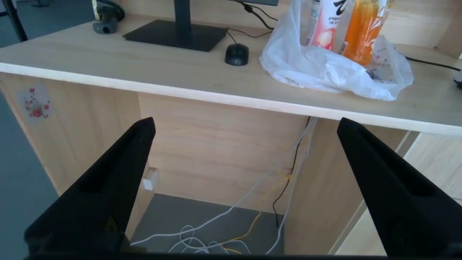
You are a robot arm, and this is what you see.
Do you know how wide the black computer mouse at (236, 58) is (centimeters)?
Best guess: 4.9 cm.
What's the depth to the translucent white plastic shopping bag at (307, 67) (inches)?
I'd say 16.8 in.
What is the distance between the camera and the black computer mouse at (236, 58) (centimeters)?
Its depth is about 51.1 cm.
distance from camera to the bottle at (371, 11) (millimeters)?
Roughly 468 mm from the viewpoint.
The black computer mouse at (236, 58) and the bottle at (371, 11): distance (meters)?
approx 0.280 m
